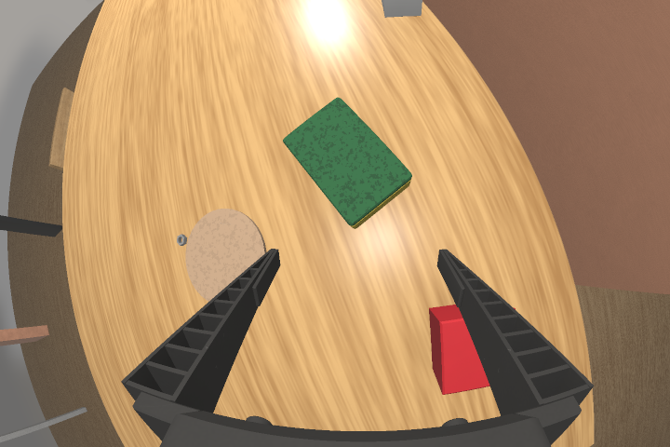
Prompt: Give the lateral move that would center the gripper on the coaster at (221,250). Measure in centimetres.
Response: Should be 11.9 cm left.

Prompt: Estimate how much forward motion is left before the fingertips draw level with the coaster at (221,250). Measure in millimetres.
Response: 79 mm forward.

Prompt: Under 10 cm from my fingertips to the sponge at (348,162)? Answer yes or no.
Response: Yes.

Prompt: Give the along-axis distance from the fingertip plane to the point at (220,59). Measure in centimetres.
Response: The point at (220,59): 18.5 cm.

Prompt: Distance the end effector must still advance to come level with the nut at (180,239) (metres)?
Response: I'd say 0.089 m.

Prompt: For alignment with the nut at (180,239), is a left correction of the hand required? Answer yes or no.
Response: Yes.

